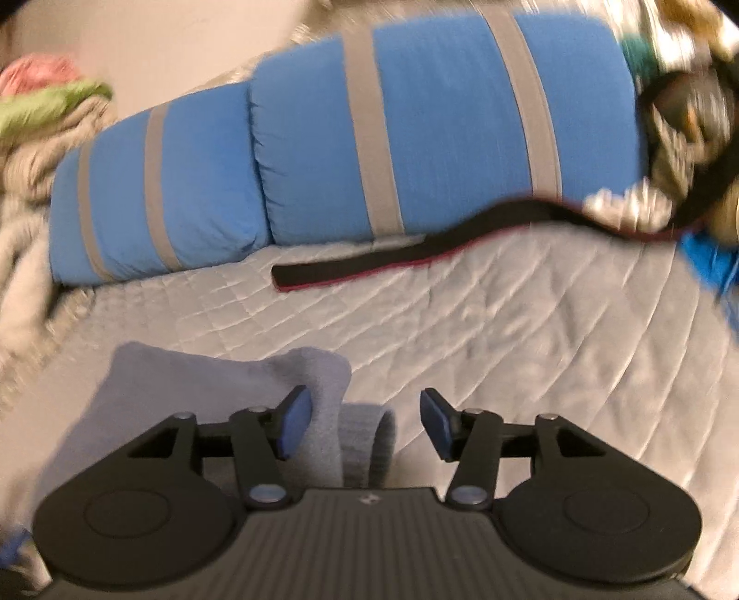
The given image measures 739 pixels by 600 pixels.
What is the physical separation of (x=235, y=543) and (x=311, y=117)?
48.7 centimetres

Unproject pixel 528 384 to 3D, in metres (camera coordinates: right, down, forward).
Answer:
(0.116, 0.052, 0.224)

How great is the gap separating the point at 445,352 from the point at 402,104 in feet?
1.05

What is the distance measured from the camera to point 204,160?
18.59 inches

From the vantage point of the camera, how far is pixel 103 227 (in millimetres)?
512

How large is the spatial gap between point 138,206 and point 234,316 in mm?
336

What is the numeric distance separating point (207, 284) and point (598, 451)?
20.14 inches

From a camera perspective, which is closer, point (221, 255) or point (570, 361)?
point (570, 361)

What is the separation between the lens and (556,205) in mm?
360

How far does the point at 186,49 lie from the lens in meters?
0.64

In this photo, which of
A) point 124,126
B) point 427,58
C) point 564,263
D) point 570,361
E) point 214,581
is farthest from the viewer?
point 124,126

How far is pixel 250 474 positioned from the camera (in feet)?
0.20

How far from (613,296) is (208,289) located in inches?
19.81

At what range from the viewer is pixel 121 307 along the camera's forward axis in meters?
0.51

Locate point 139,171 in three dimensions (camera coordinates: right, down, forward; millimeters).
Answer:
(-410, -254, 478)

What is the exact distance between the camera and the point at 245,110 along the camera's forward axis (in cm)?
47.3

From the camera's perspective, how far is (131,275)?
0.58 m

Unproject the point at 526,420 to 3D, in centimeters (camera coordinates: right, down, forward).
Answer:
(10.4, 7.1, 19.9)

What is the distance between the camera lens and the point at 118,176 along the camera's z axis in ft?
1.58

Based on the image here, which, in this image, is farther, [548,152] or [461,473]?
[548,152]

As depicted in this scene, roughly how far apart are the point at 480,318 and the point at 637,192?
31.8 centimetres

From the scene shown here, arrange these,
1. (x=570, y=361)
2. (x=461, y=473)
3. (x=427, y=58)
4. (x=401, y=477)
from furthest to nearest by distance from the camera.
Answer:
(x=427, y=58) → (x=570, y=361) → (x=401, y=477) → (x=461, y=473)

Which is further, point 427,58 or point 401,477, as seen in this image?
point 427,58
